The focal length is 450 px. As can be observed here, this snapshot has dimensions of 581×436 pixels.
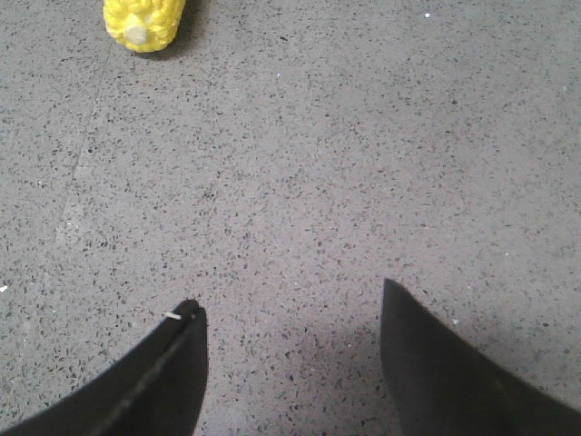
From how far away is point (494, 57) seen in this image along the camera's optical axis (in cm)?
31.2

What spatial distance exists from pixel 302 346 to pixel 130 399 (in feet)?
0.537

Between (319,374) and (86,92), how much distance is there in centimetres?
23.5

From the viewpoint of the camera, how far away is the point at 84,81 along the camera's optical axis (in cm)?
30.8

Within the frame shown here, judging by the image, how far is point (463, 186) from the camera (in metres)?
0.266

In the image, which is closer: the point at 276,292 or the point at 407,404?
the point at 407,404

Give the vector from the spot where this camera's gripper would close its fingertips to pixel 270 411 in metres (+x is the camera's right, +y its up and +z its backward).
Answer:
(-0.011, -0.065, -0.097)

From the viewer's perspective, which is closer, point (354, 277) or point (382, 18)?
point (354, 277)

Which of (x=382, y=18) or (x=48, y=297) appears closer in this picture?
(x=48, y=297)

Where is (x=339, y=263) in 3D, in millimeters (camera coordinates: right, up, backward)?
(29, -31, -246)

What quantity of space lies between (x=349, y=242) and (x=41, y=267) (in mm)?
171

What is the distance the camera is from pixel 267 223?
258 millimetres

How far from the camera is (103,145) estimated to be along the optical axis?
0.934 feet

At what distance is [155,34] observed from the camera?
0.295 meters

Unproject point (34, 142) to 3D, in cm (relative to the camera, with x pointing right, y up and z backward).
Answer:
(-16.1, 4.1, -28.6)

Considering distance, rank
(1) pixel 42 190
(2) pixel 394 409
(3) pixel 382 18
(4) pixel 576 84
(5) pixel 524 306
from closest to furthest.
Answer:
(2) pixel 394 409
(5) pixel 524 306
(1) pixel 42 190
(4) pixel 576 84
(3) pixel 382 18

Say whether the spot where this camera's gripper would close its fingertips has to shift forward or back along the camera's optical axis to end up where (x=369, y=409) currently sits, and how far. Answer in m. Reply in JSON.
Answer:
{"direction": "forward", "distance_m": 0.096}

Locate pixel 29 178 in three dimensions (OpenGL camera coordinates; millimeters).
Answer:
(-157, 18, -274)

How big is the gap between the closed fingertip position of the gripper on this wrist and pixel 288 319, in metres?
0.119

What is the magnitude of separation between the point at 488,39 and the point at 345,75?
108mm

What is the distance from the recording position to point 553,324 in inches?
9.00

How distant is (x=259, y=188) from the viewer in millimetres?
268

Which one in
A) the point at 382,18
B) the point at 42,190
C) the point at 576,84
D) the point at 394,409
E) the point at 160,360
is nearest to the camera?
the point at 160,360

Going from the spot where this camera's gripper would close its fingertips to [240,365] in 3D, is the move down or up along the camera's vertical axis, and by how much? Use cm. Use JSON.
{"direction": "down", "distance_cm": 4.7}

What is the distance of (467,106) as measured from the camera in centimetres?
29.3

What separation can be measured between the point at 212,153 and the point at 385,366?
195mm

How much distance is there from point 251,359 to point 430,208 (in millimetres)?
131
